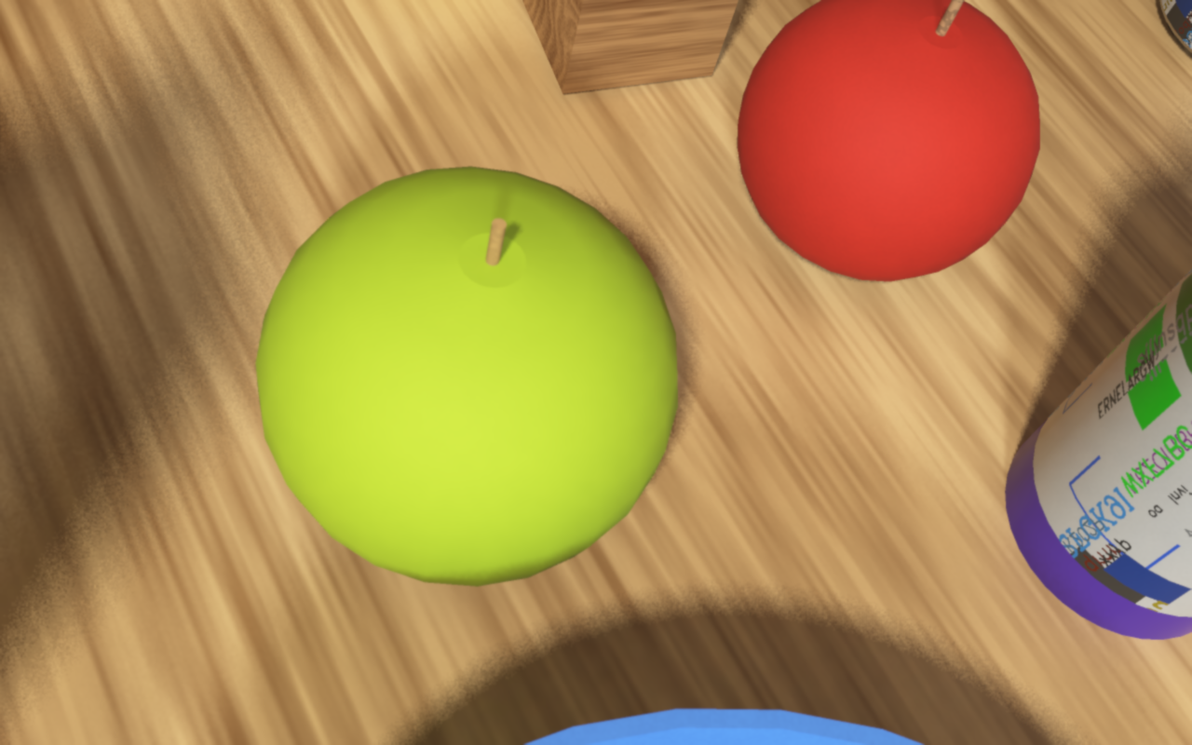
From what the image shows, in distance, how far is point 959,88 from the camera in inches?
11.16

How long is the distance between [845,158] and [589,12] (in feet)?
0.279

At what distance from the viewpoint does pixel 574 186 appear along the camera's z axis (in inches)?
13.23

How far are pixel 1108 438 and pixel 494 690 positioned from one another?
0.140 meters

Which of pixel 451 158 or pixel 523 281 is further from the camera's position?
pixel 451 158

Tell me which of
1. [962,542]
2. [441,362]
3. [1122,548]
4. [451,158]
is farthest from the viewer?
[451,158]

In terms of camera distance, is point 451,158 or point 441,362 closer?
point 441,362

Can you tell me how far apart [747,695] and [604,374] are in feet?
0.293

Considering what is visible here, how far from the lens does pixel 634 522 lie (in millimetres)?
285

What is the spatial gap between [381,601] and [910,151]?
15.4 cm

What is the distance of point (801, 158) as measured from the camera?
11.54 inches

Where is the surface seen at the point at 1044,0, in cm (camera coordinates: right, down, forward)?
(15.0, -12.5, 41.7)

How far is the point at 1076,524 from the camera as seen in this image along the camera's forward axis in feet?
0.917

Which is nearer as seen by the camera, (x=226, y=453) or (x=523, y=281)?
(x=523, y=281)

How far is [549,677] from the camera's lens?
10.33 inches

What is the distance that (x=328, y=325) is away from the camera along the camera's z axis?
0.219 meters

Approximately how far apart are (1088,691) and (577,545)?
0.130 meters

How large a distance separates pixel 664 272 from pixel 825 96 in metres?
0.064

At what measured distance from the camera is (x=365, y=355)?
0.702ft

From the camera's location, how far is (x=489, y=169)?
24.7 centimetres

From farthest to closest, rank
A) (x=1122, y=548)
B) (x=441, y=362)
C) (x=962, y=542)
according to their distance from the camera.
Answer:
(x=962, y=542), (x=1122, y=548), (x=441, y=362)

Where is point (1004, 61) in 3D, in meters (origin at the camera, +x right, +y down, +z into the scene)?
(0.096, -0.073, 0.292)

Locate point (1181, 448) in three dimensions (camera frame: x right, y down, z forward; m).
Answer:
(0.116, 0.015, 0.246)
